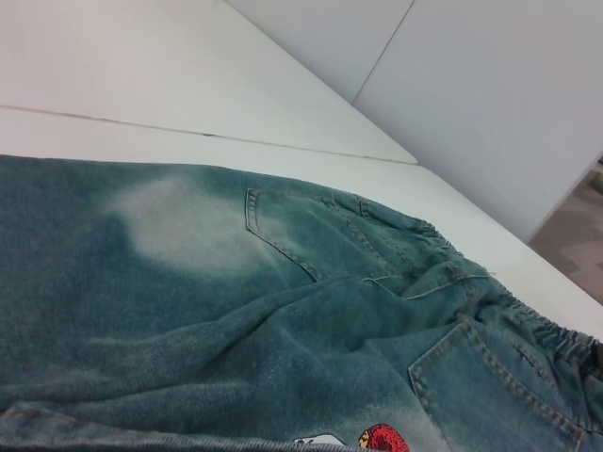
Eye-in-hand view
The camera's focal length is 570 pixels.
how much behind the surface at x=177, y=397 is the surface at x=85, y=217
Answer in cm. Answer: 10 cm
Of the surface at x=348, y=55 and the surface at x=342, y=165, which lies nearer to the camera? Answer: the surface at x=342, y=165
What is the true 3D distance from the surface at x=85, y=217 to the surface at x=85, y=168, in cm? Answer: 6 cm
